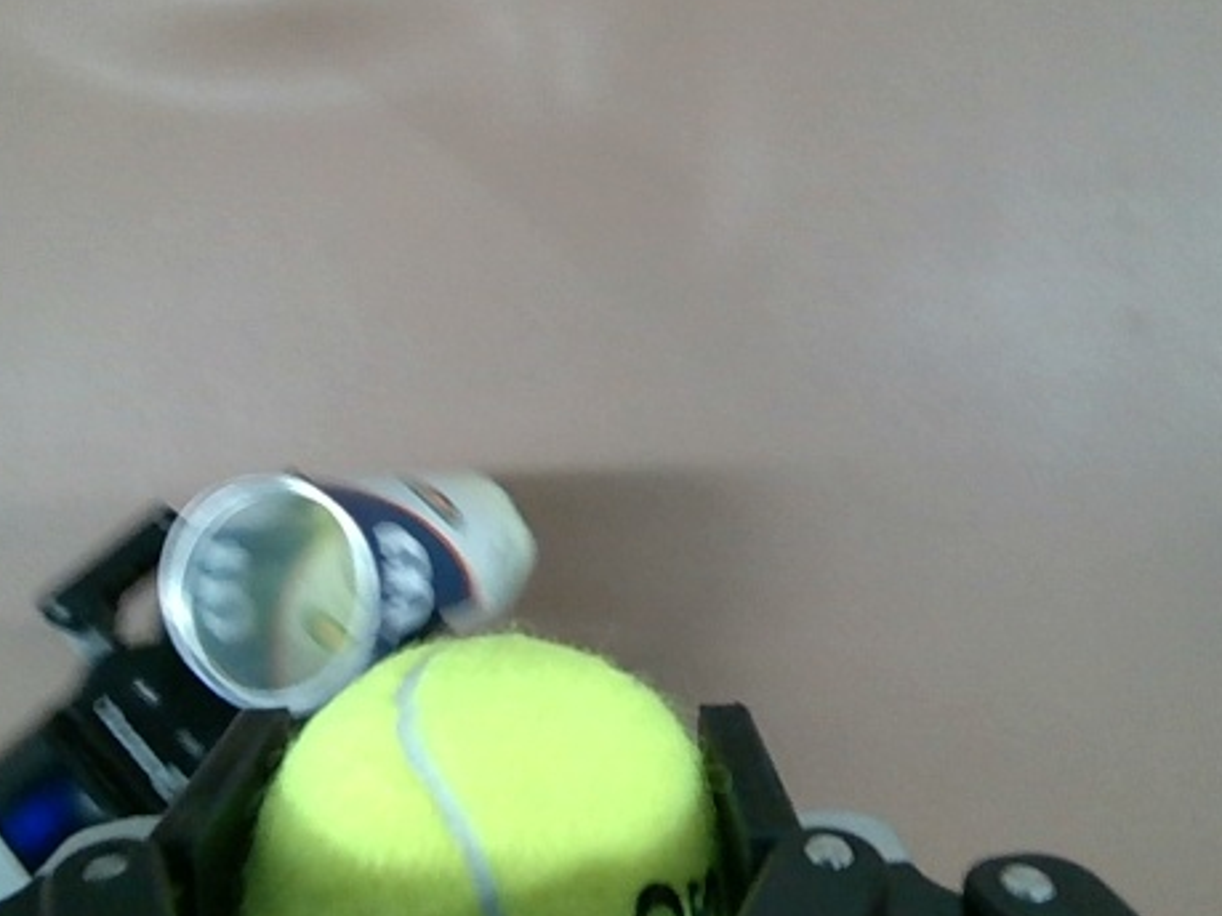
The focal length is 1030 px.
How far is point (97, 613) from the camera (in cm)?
37.3
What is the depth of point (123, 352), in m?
0.577
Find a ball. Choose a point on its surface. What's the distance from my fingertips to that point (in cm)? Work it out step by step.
Where the fingertips would meet: pixel (495, 746), depth ≈ 16.4 cm
Ball: pixel (475, 821), depth ≈ 11.6 cm
Ahead = object depth - fingertip depth = 11.6 - 16.4 = -4.8 cm
Right of the fingertips ≈ 0.1 cm
Down from the fingertips ≈ -0.9 cm
Total distance = √(ahead² + right² + down²) = √((-4.8)² + 0.1² + (-0.9)²) = 4.9 cm
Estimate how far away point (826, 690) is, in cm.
50.1
